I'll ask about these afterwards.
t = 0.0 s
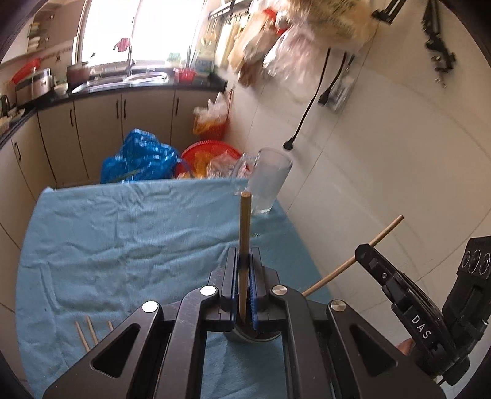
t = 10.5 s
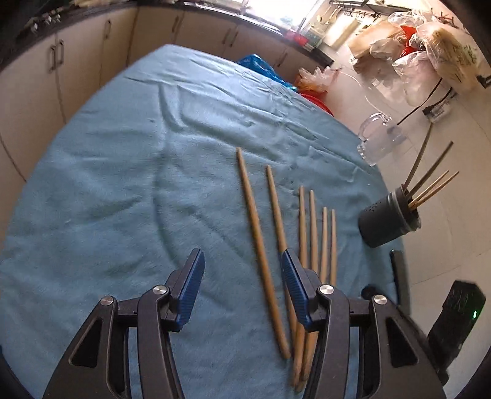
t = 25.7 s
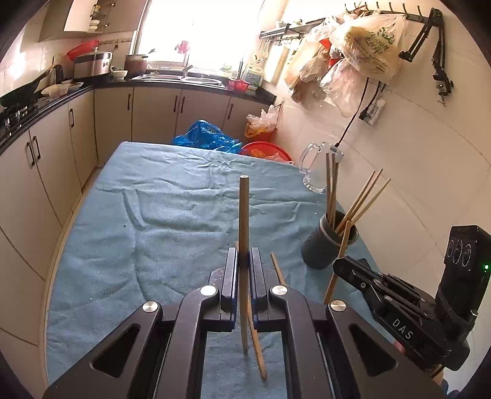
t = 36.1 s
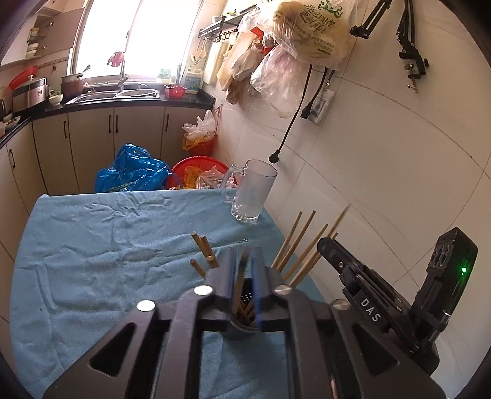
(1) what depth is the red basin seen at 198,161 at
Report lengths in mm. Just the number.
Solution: 885
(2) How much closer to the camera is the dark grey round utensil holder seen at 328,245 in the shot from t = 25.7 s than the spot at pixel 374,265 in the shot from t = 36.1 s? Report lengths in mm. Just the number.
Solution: 74
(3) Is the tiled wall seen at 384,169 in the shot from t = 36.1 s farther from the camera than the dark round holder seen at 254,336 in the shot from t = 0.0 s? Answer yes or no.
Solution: Yes
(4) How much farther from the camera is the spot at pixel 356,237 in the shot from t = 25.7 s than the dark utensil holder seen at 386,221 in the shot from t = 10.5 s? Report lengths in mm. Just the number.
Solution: 70
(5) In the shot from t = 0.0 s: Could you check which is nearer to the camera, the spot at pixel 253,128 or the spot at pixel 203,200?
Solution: spot at pixel 203,200
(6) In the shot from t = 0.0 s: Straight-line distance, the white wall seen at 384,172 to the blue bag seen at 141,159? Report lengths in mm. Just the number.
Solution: 816
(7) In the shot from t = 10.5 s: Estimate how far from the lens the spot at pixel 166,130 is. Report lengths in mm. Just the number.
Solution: 193
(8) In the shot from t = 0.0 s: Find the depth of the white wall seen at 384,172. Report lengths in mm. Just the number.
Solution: 346
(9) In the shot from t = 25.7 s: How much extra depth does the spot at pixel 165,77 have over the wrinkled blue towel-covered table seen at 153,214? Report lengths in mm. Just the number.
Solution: 853
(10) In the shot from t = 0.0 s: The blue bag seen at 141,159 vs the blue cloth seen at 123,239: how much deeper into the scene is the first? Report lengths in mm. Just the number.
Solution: 352
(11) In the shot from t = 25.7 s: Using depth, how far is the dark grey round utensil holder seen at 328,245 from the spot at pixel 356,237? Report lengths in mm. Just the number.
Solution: 61
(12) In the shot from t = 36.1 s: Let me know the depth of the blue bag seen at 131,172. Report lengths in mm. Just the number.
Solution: 691
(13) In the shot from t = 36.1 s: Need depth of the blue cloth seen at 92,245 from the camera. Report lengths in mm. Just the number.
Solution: 293
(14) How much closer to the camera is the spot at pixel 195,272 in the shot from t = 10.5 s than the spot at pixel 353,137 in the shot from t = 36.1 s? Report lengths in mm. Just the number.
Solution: 318
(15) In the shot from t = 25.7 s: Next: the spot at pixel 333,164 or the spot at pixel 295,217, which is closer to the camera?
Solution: spot at pixel 333,164
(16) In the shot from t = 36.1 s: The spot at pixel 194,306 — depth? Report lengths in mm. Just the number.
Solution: 65
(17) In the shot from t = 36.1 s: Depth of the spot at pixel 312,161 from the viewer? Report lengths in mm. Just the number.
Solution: 546
